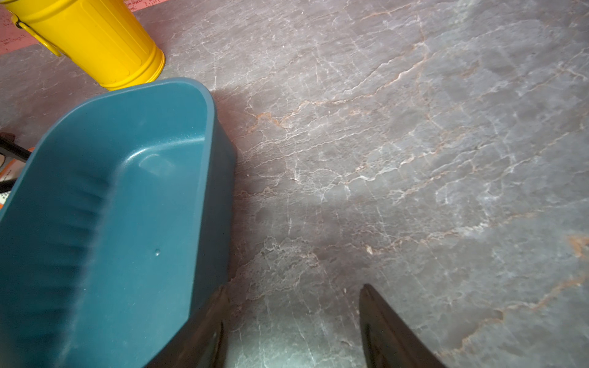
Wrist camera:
Query: distance from camera to the spot at 213,154?
A: 0.095 m
B: 0.138 m
Result: B
Query: Estimate how far from the lens the spot at 444,68 is.
A: 0.202 m
B: 0.368 m
Result: A
Query: What's the camera's distance to the spot at 206,297?
A: 0.186 m
B: 0.121 m
Result: B
Query: Given the spot at 110,203 and the spot at 159,55, return the one farther from the camera.
A: the spot at 110,203
B: the spot at 159,55
Result: B
Query: distance from camera to the spot at 170,247?
A: 0.111 m
B: 0.181 m
Result: B
Query: What distance separates the spot at 147,113 from the camera?
A: 0.092 m
B: 0.194 m
C: 0.044 m
D: 0.021 m
Result: B
Query: How far is it from the spot at 444,68 over to the spot at 110,203?
A: 0.225 m
B: 0.355 m
C: 0.560 m
Result: B
